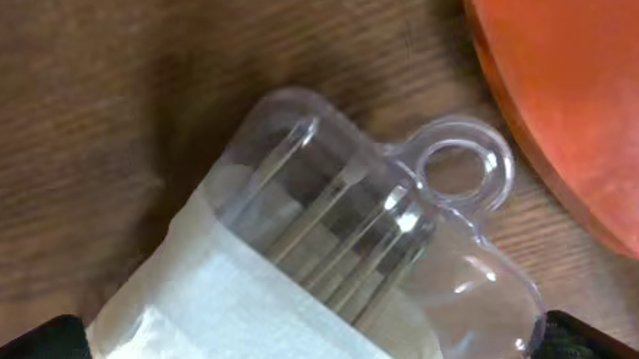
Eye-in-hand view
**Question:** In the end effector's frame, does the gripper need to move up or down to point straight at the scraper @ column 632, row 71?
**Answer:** Go up.

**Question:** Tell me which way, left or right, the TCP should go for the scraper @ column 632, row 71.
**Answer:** Right for the scraper @ column 632, row 71.

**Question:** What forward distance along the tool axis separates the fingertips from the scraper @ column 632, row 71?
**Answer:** Approx. 0.020 metres.

